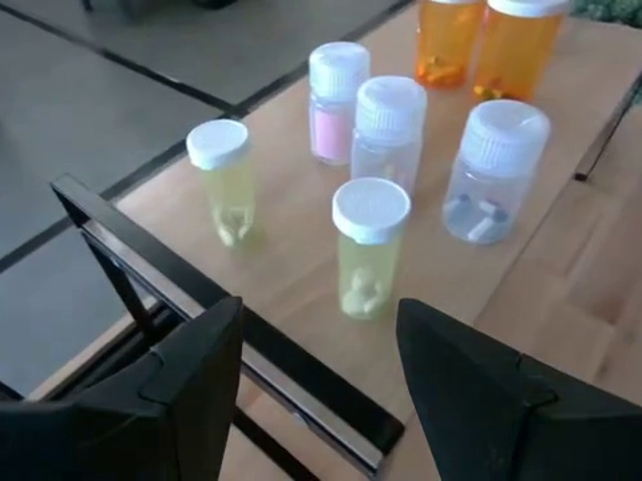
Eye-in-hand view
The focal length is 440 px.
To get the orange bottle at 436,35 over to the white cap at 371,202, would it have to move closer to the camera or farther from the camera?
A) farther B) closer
B
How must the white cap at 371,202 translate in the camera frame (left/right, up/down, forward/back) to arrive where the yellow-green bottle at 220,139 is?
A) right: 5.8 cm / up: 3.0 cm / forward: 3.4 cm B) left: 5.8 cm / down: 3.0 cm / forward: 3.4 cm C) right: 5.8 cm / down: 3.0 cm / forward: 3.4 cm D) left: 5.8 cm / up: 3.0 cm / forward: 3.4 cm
D
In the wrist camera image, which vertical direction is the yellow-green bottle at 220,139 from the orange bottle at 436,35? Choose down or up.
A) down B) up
A
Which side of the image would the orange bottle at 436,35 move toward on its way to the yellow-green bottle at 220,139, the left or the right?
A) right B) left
B
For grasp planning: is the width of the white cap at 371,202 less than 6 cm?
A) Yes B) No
A
